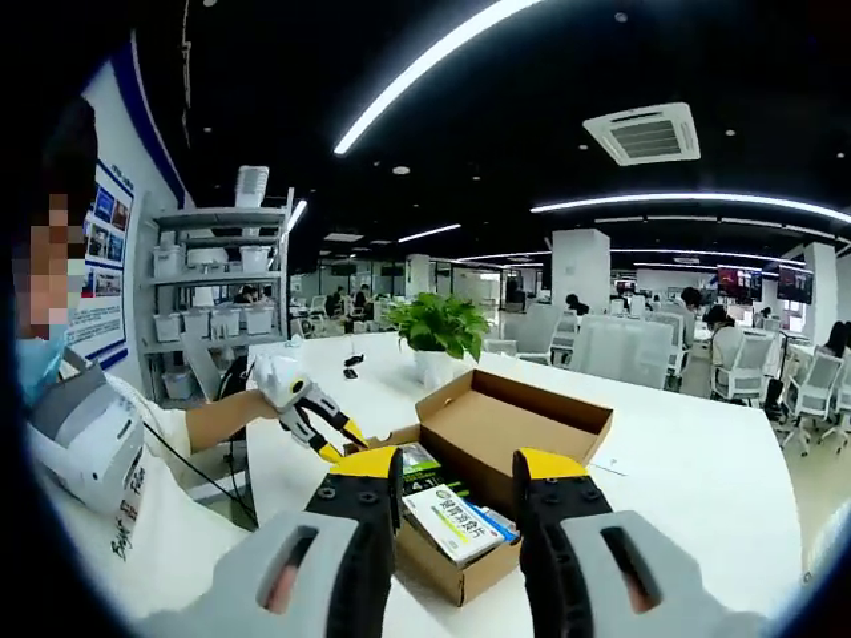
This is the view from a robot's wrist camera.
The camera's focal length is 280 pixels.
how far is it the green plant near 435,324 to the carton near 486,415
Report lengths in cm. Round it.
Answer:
47
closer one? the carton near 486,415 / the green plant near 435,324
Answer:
carton
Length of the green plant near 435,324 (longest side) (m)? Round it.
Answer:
0.34
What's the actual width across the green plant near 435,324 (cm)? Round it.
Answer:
18
